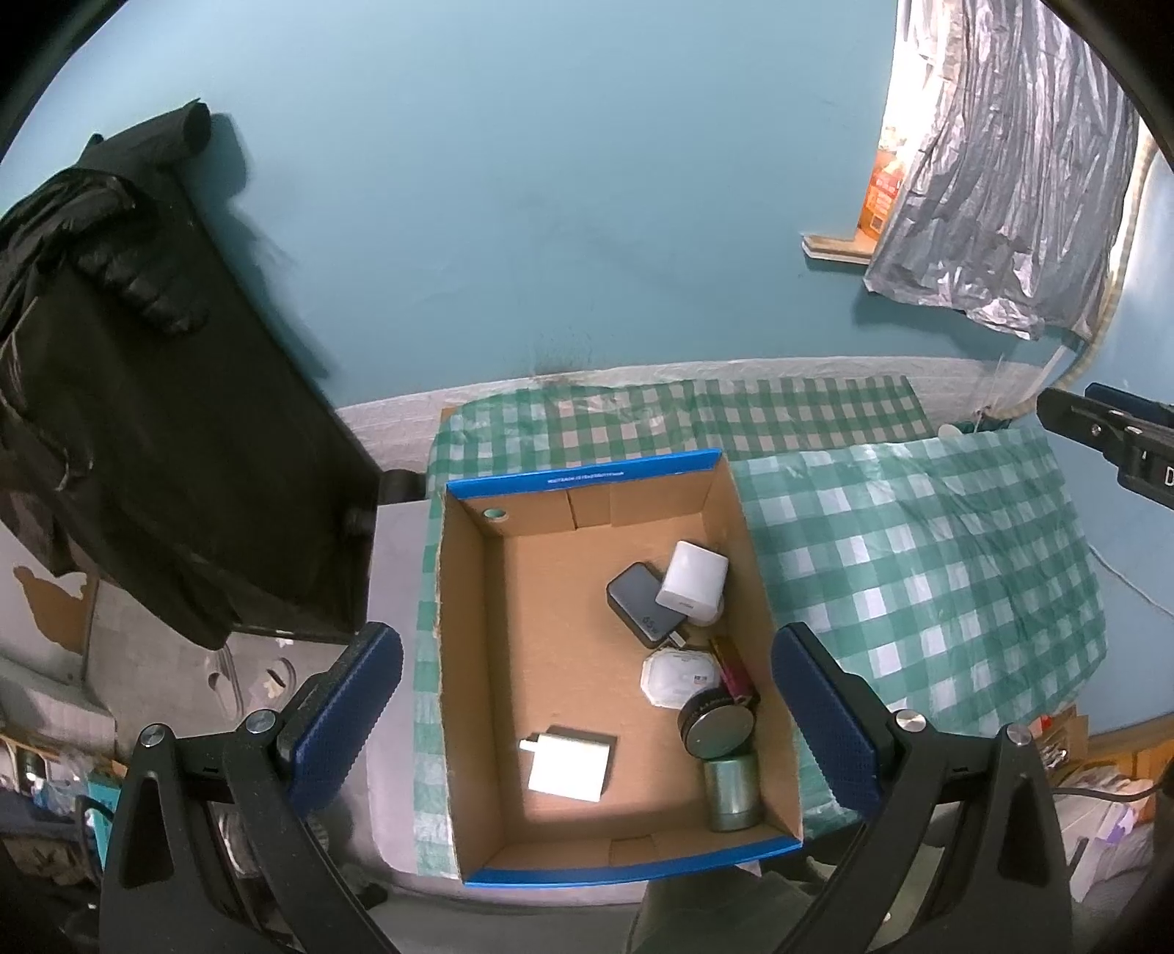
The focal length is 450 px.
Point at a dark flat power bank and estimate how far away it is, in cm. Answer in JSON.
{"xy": [643, 602], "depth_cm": 35.9}
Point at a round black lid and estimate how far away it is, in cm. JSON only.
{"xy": [717, 727], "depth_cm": 29.9}
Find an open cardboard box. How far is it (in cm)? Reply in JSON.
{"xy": [470, 661], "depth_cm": 33.4}
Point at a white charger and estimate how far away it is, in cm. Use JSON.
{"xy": [569, 764], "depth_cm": 30.6}
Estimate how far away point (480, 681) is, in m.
0.346
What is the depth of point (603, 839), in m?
0.293
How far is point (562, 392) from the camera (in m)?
0.936
